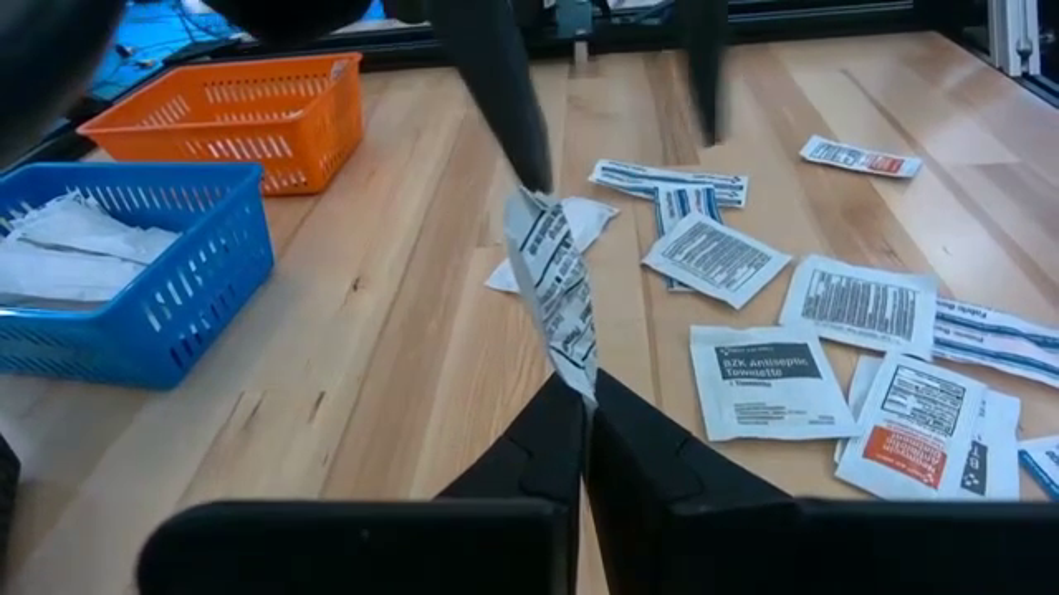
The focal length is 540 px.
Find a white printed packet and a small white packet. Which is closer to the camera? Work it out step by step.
White printed packet: pixel (770, 394), depth ~ 20.6 cm
Small white packet: pixel (704, 255), depth ~ 26.9 cm
Compare the depths: 20.6 < 26.9
Answer: white printed packet
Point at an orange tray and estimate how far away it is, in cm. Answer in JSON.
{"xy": [244, 101], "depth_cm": 42.6}
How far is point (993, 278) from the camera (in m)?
0.24
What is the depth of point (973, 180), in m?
0.30
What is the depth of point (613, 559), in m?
0.08
